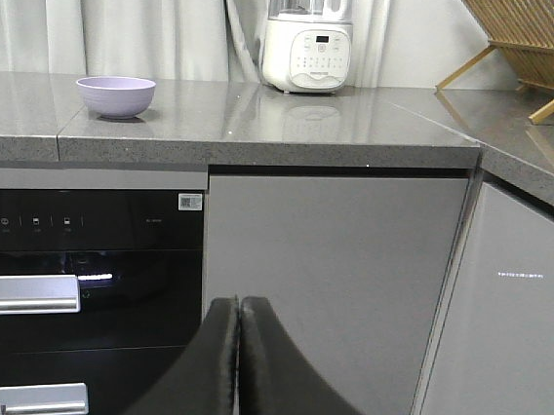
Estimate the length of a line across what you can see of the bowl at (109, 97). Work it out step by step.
Actual size ≈ 11.8 cm
Edges: (82, 97), (152, 97)
Apparent size = 152 − 82 = 70 px
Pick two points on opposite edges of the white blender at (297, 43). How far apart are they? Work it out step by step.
Actual size ≈ 19.8 cm
Edges: (265, 43), (350, 43)
Apparent size = 350 − 265 = 85 px
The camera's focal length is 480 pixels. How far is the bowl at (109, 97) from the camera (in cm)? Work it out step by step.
Depth = focal length × actual size ÷ apparent size = 480 × 11.8 ÷ 70 = 80.9 cm
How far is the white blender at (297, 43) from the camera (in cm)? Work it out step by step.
Depth = focal length × actual size ÷ apparent size = 480 × 19.8 ÷ 85 = 111.8 cm
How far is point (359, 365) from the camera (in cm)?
98.9
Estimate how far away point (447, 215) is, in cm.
86.1
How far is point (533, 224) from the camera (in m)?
0.71
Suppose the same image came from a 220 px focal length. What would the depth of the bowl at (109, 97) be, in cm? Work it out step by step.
Depth = focal length × actual size ÷ apparent size = 220 × 11.8 ÷ 70 = 37.1 cm
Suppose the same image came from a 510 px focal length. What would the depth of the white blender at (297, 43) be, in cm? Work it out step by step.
Depth = focal length × actual size ÷ apparent size = 510 × 19.8 ÷ 85 = 118.8 cm
